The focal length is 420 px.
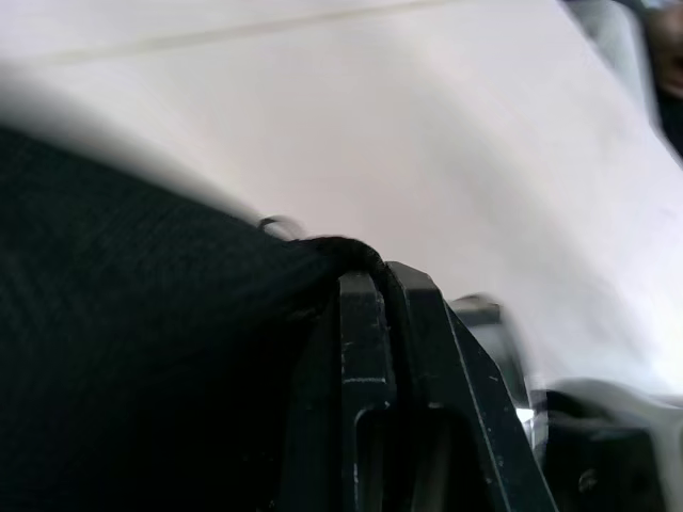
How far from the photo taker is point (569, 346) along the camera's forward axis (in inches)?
9.26

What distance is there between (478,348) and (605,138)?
431 mm

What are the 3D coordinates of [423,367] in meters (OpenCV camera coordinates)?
(0.012, 0.016, 0.060)

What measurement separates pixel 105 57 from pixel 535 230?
0.820 feet

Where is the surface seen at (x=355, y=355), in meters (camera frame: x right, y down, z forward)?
(0.002, 0.014, 0.062)

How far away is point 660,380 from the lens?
0.267m

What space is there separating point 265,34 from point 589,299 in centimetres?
25.0

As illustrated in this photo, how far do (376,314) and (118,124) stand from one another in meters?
0.130

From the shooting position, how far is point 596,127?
1.324 ft

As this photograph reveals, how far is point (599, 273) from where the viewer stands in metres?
0.287

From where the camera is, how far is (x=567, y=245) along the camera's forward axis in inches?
11.07

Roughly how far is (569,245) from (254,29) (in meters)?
0.237

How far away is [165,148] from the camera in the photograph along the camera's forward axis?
5.96 inches

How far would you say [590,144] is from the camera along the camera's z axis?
378mm

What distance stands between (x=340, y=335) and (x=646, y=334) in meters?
0.304

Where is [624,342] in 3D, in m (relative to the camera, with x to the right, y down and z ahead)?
(0.181, 0.055, 0.265)

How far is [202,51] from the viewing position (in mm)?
193

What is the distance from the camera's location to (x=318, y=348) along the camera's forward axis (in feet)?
0.214
